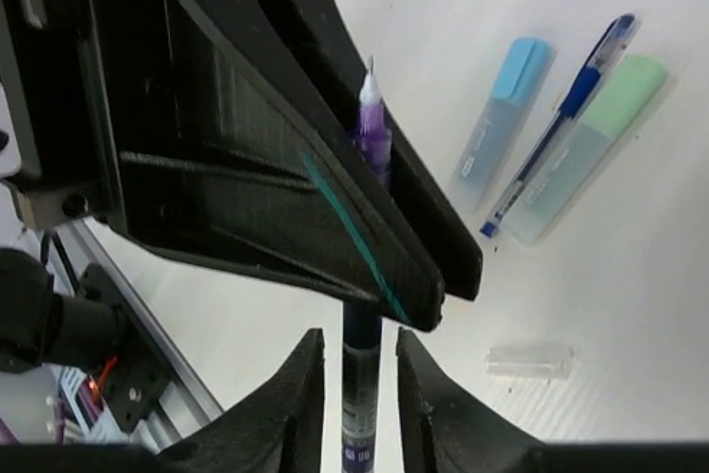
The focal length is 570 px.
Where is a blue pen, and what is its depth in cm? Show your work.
Location: (616, 39)
Endpoints: (482, 233), (632, 14)
Apparent size = √((632 − 482)² + (233 − 14)²) = 265 px
True size ≈ 15.3 cm
Distance = focal length × true size ÷ apparent size = 570 × 15.3 ÷ 265 = 32.9 cm
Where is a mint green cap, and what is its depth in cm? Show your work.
Location: (637, 77)
Endpoints: (596, 129), (652, 59)
Apparent size = √((652 − 596)² + (129 − 59)²) = 90 px
True size ≈ 5.1 cm
Distance = focal length × true size ÷ apparent size = 570 × 5.1 ÷ 90 = 32.3 cm
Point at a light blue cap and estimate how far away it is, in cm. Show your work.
Location: (529, 54)
Endpoints: (508, 101), (535, 39)
Apparent size = √((535 − 508)² + (101 − 39)²) = 68 px
True size ≈ 4.3 cm
Distance = focal length × true size ÷ apparent size = 570 × 4.3 ÷ 68 = 36.0 cm
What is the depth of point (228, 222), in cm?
13.4
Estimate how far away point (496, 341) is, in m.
0.316
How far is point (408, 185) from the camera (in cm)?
12.1
